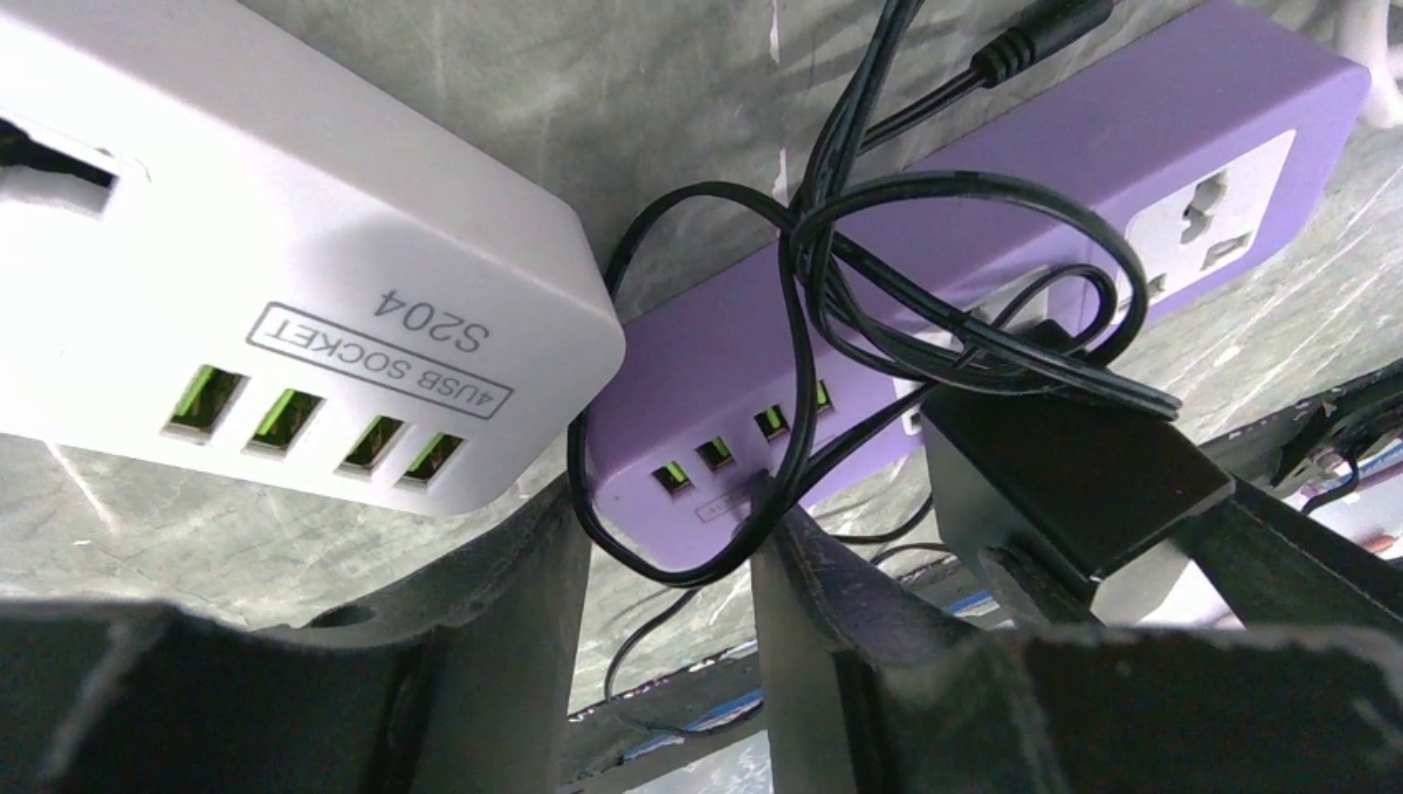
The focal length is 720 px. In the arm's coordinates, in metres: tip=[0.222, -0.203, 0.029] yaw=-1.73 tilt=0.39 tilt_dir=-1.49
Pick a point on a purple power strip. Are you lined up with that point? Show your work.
Purple power strip: at (1220, 83)
Going straight down, the gripper lands at: (670, 485)
Error right in the picture ≈ 0.103 m
Error up in the picture ≈ 0.069 m
Picture right, in the arm's axes = (cos(yaw), sin(yaw)) = (cos(-1.73), sin(-1.73)) = (-0.159, -0.987)
Picture up, in the arm's axes = (-sin(yaw), cos(yaw)) = (0.987, -0.159)
Move = error right × picture right + error up × picture up = 0.103 × (-0.159, -0.987) + 0.069 × (0.987, -0.159) = (0.052, -0.113) m
Target = tip + move = (0.222, -0.203) + (0.052, -0.113) = (0.274, -0.316) m
Distance to move = √(0.052² + (-0.113)²) = 0.124 m
Lined up (within 0.02 m)? 0.124 ≥ 0.02, so no
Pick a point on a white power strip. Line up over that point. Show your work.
White power strip: at (308, 313)
Going straight down, the gripper lands at: (670, 485)
Error right in the picture ≈ -0.048 m
Error up in the picture ≈ 0.065 m
Picture right, in the arm's axes = (cos(yaw), sin(yaw)) = (cos(-1.73), sin(-1.73)) = (-0.159, -0.987)
Picture up, in the arm's axes = (-sin(yaw), cos(yaw)) = (0.987, -0.159)
Move = error right × picture right + error up × picture up = -0.048 × (-0.159, -0.987) + 0.065 × (0.987, -0.159) = (0.072, 0.037) m
Target = tip + move = (0.222, -0.203) + (0.072, 0.037) = (0.294, -0.166) m
Distance to move = √(0.072² + 0.037²) = 0.081 m
Already lined up (within 0.02 m)? 0.081 ≥ 0.02, so no
